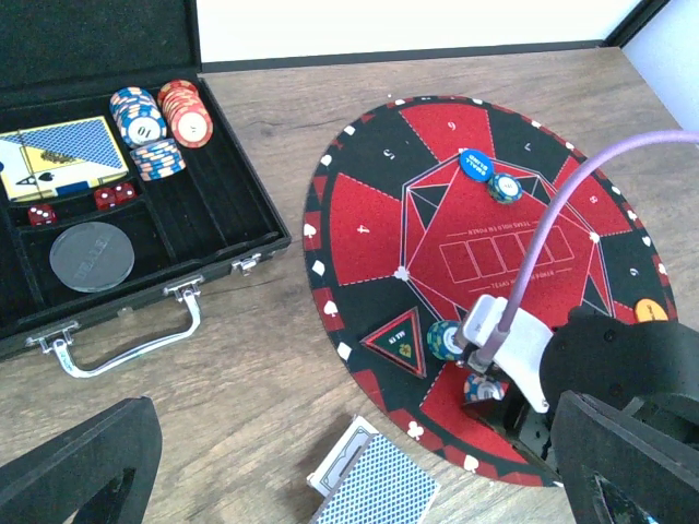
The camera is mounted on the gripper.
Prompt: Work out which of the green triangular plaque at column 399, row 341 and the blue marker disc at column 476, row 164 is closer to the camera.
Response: green triangular plaque

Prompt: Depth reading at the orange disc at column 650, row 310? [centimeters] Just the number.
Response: 52.7

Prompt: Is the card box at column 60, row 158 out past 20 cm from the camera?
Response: yes

